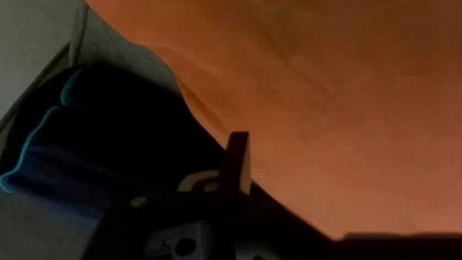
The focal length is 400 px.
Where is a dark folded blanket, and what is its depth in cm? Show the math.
Location: (94, 150)
Edge pixels: (85, 222), (141, 76)
Apparent span = sqrt((141 - 85)^2 + (222 - 76)^2) = 156 px
Physical span: about 17.0 cm
Depth = focal length * physical span / apparent span = 400 * 17.0 / 156 = 43.6 cm
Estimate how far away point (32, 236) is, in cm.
51.2
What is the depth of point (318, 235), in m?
0.088
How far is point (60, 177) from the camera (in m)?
0.428
